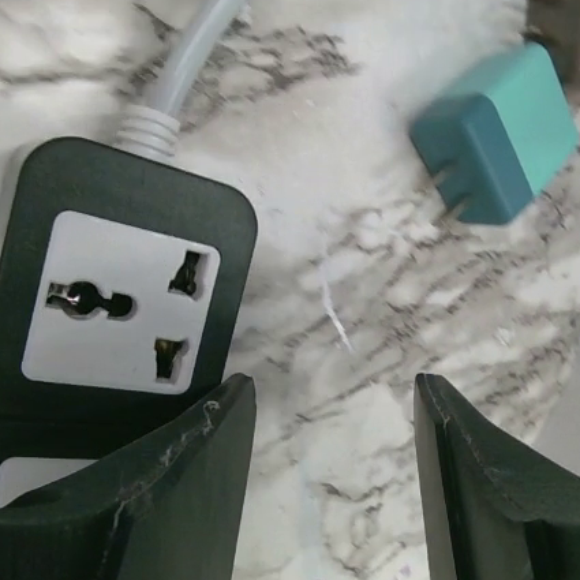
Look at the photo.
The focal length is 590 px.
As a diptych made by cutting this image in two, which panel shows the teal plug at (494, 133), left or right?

right

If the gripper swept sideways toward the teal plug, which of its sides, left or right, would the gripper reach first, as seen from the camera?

left

